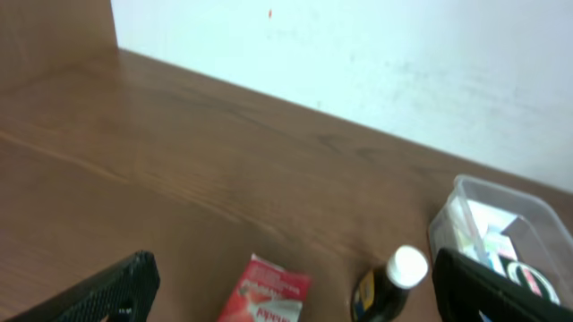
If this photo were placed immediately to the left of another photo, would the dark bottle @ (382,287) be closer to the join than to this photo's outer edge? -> Yes
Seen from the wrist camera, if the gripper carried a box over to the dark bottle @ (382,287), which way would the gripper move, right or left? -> Right
